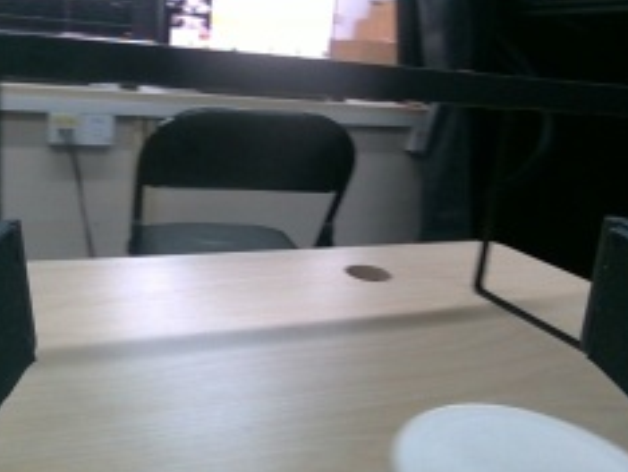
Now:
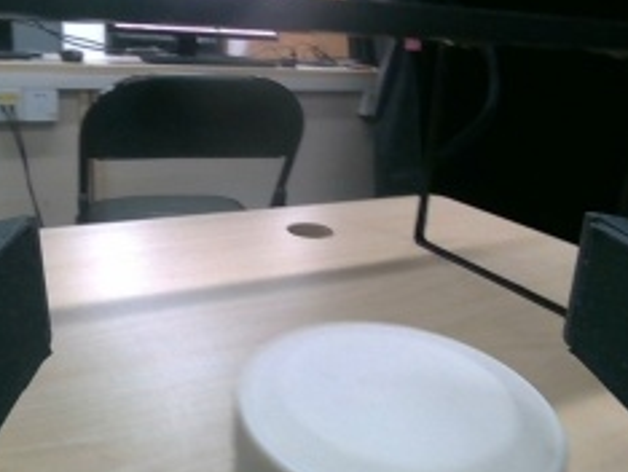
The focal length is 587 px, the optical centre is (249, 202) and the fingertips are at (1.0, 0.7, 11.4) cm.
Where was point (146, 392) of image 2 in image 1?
[190, 435]
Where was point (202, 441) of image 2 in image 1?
out of view
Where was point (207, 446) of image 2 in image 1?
out of view
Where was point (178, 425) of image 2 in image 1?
out of view
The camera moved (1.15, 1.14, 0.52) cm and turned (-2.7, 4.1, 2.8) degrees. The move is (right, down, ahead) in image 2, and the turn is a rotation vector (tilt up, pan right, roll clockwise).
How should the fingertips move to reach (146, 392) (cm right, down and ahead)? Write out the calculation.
In image 1: (190, 435)
Lens distortion: small
With the camera's turn undone = (190, 435) rotated by (2.7, -4.1, -2.8) degrees = (159, 409)
Parallax in y = 409 − 392 = 17 px
Pixels from centre = 409 − 202 = 207 px
Depth = (focal length × move down − pixels from centre × move ahead) ÷ parallax = (587 × 1.14 − 207 × 0.52) ÷ 17 = (669.18 − 107.64) ÷ 17 = 561.54 ÷ 17 = 33.0 cm
Right of the camera = (x − centre x) × depth ÷ focal length = (146 − 249) × 33.0 ÷ 587 = -5.8 cm
Down from the camera = (y − centre y) × depth ÷ focal length = (392 − 202) × 33.0 ÷ 587 = 10.7 cm
Offset = (right, down, depth) − fingertips = (-5.8, 10.7, 33.0) − (1.0, 0.7, 11.4) = (-6.8, 10.0, 21.6) cm
Is that point where the fingertips would close? no
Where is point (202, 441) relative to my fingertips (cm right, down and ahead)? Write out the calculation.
In image 1: out of view, so can't triangulate
Depth by eye ≈ 29.1 cm
Right of the camera = (x − centre x) × depth ÷ focal length = (202 − 249) × 29.1 ÷ 587 = -2.3 cm
Down from the camera = (y − centre y) × depth ÷ focal length = (441 − 202) × 29.1 ÷ 587 = 11.8 cm
Offset = (right, down, depth) − fingertips = (-2.3, 11.8, 29.1) − (1.0, 0.7, 11.4) = (-3.3, 11.1, 17.7) cm
Is that point where the fingertips would close? no
